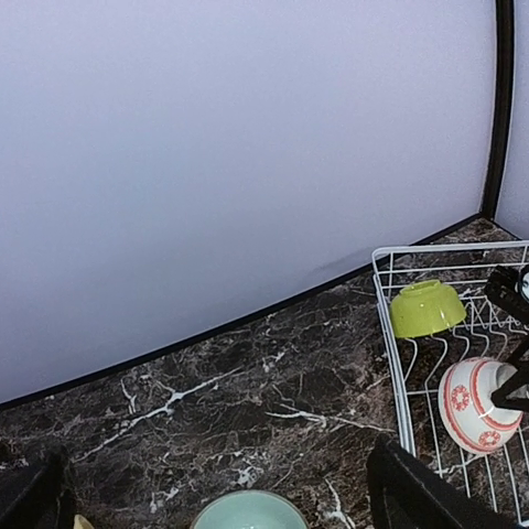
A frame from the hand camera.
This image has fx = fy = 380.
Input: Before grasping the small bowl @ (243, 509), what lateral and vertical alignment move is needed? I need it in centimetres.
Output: Centering the claw on the small bowl @ (243, 509) means moving it 3 cm to the right and 27 cm down.
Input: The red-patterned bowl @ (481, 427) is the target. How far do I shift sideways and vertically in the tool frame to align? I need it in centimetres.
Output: The in-plane displacement from the gripper axis to the red-patterned bowl @ (481, 427) amounts to 26 cm to the right and 17 cm down.
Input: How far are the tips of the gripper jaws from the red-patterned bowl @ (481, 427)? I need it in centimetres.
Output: The gap between the jaw tips and the red-patterned bowl @ (481, 427) is about 34 cm.
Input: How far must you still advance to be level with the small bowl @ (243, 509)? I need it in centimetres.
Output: The axial distance from the jaws to the small bowl @ (243, 509) is 14 cm.
